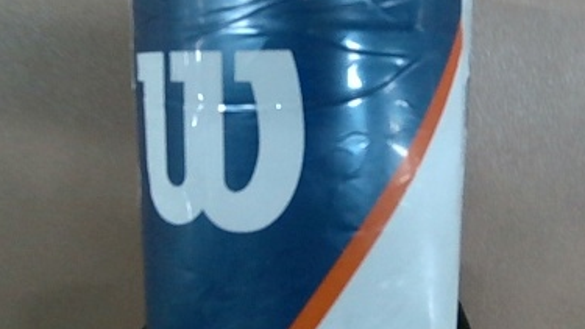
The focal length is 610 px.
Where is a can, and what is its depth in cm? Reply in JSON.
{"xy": [303, 44], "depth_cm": 9.2}
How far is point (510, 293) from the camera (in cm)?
18.3
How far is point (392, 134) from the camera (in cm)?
9.6
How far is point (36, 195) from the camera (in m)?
0.178
